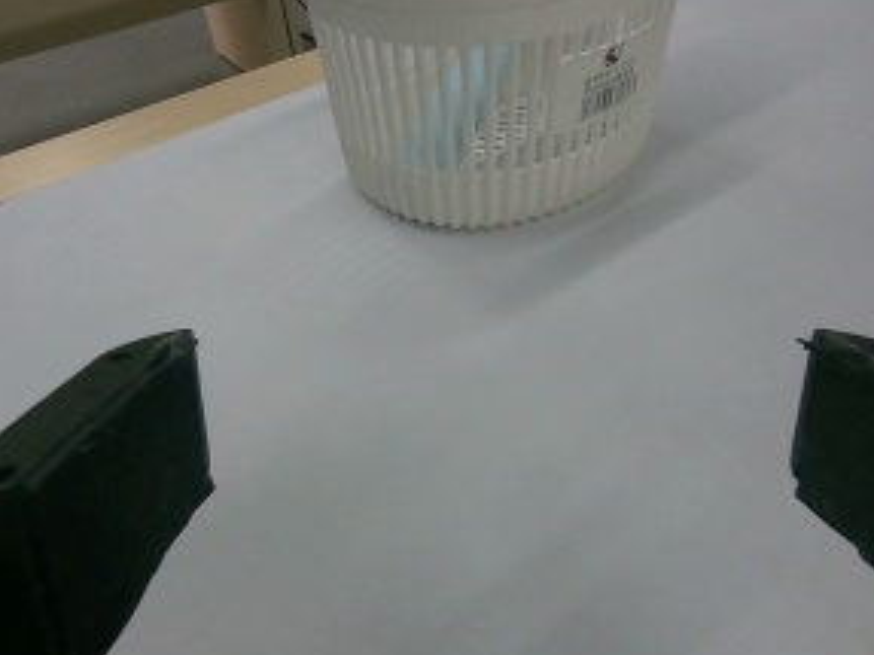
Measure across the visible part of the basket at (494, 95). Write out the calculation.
Actual size ~ 13.3 cm
Edge pixels: (327, 86), (656, 86)
Size in pixels = 656 - 327 = 329 px
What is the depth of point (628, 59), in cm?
24.6
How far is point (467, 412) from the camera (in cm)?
22.1
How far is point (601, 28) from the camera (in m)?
0.229
